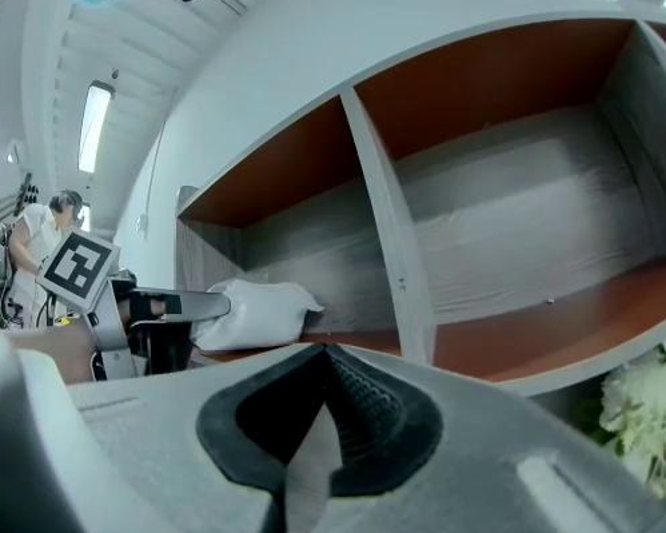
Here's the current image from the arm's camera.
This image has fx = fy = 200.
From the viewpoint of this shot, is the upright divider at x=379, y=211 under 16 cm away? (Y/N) Y
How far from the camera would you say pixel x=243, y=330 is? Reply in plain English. The camera is separated from pixel x=243, y=330 by 21.3 cm.
